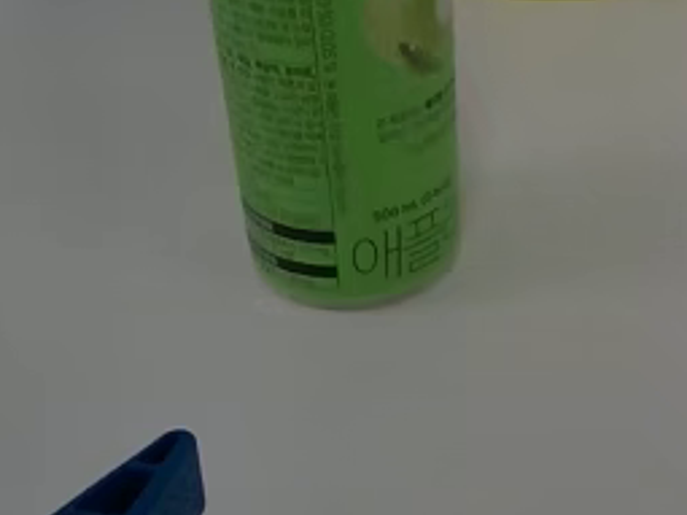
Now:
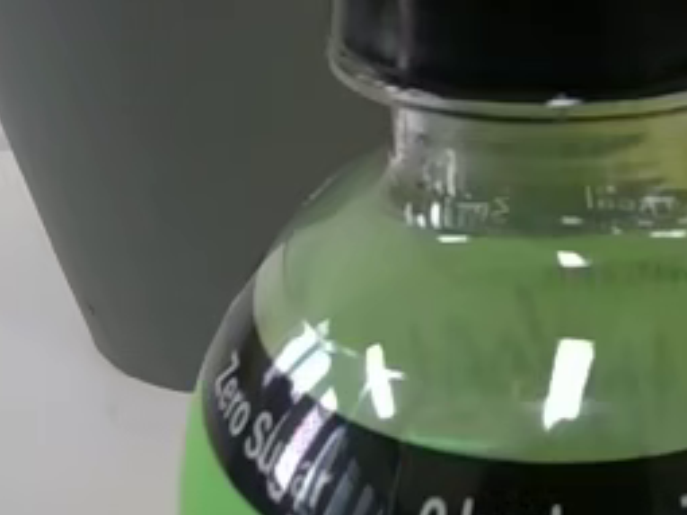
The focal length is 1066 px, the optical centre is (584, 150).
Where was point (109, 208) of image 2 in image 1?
out of view
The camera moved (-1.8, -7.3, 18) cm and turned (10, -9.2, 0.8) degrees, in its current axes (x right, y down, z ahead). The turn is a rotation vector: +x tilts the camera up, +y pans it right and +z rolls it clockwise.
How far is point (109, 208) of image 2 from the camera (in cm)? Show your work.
In image 1: out of view, so can't triangulate
Estimated depth: about 31.6 cm
